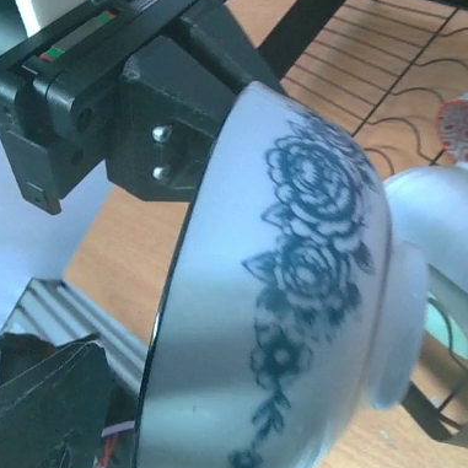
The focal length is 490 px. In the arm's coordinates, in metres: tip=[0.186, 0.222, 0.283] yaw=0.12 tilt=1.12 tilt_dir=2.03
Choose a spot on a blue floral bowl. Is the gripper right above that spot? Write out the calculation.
Blue floral bowl: at (289, 326)
Spot straight below the gripper: (290, 370)
Error right in the image ≈ 0.003 m
Error up in the image ≈ 0.007 m
Image right, in the arm's axes = (cos(yaw), sin(yaw)) = (cos(0.12), sin(0.12)) = (0.993, 0.120)
Image up, in the arm's axes = (-sin(yaw), cos(yaw)) = (-0.120, 0.993)
Move = error right × image right + error up × image up = 0.003 × (0.993, 0.120) + 0.007 × (-0.120, 0.993) = (0.002, 0.007) m
Goal = tip + move = (0.186, 0.222) + (0.002, 0.007) = (0.188, 0.229) m
Length of the move = √(0.002² + 0.007²) = 0.007 m
Lined up (within 0.02 m)? 0.007 < 0.02, so yes
